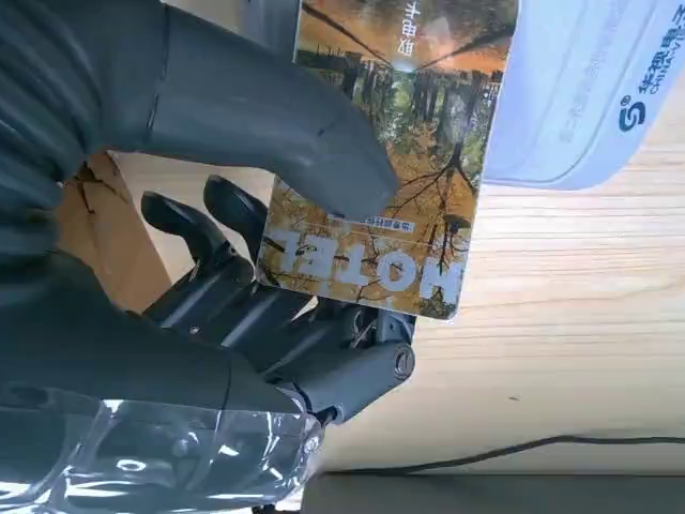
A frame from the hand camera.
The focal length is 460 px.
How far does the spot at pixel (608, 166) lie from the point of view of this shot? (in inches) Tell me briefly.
The spot at pixel (608, 166) appears at a camera distance of 6.3 inches.

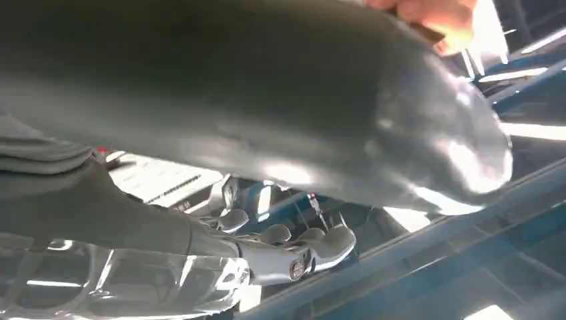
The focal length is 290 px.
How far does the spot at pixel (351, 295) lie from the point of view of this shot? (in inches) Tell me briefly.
The spot at pixel (351, 295) appears at a camera distance of 85.8 inches.

